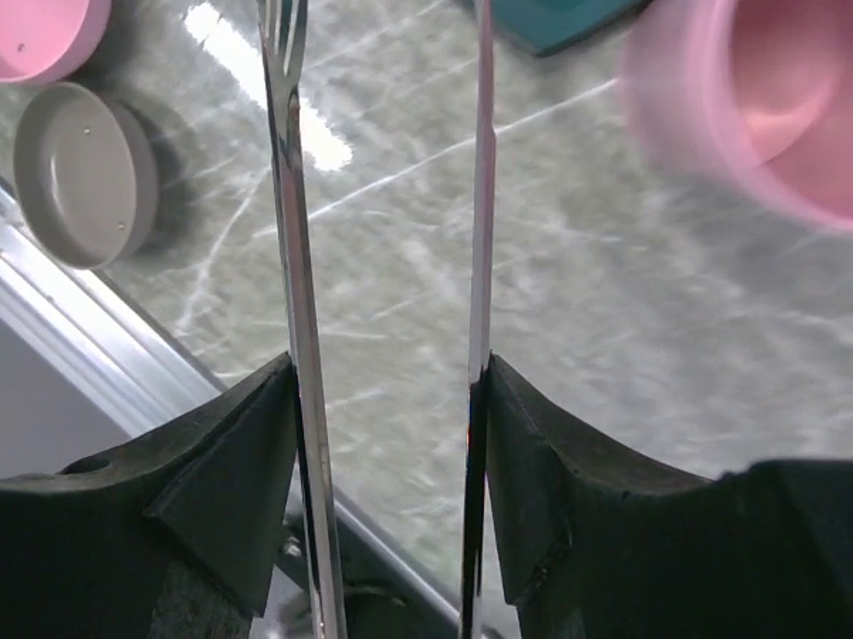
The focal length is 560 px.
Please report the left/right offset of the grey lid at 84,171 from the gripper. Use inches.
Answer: left by 8.3 inches
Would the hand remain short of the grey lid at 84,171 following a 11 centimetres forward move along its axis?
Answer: yes
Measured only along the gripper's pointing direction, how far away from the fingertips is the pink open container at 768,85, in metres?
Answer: 0.182 metres
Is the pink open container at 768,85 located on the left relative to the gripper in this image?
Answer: no
